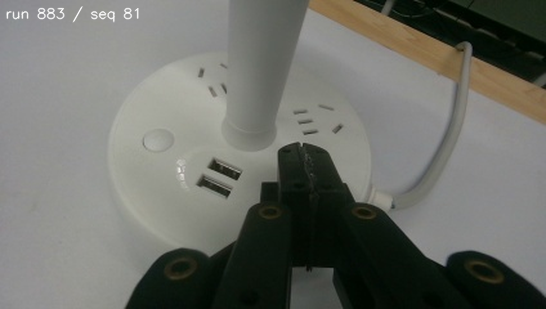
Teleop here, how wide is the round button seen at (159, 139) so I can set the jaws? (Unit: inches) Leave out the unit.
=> 0.5
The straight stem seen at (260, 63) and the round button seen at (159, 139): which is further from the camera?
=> round button
